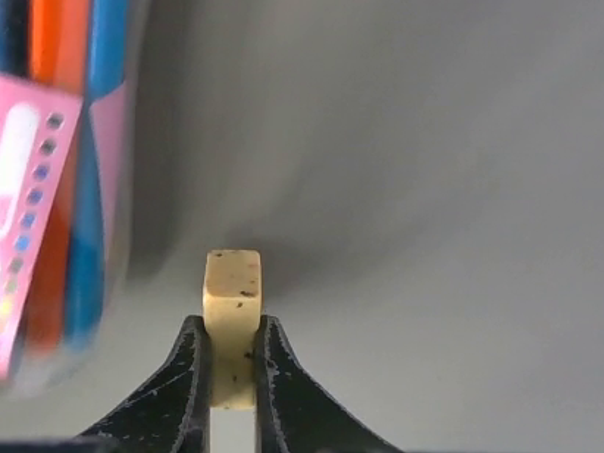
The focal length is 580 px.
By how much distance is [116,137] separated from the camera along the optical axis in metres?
0.108

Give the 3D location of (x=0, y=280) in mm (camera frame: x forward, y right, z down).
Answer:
(102, -56, 10)

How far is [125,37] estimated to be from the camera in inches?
3.92

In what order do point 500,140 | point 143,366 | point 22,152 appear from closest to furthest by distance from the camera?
1. point 22,152
2. point 500,140
3. point 143,366

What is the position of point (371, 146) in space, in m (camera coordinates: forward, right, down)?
(0.140, 0.016, -0.019)

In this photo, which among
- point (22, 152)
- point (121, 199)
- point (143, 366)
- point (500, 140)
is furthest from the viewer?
point (143, 366)

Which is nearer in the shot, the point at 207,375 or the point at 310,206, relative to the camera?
the point at 207,375

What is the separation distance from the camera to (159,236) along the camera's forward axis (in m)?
0.149

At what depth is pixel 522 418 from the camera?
186 mm

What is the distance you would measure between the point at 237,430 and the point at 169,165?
0.066 metres

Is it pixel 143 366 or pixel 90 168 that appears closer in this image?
pixel 90 168

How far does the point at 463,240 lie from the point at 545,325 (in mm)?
39

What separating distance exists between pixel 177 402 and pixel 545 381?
0.432 feet

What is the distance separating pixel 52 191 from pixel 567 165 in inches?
4.62

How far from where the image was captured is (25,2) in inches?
3.41

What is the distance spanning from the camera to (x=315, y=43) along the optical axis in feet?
0.419

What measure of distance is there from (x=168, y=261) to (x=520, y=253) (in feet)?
0.307

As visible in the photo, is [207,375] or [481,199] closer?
[207,375]

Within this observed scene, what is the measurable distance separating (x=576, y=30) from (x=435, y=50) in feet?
0.097

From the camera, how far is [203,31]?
125 mm

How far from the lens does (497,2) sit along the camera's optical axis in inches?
4.94

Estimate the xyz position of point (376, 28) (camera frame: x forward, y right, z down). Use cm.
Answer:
(12.7, 1.6, -4.2)

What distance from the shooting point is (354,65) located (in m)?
0.131
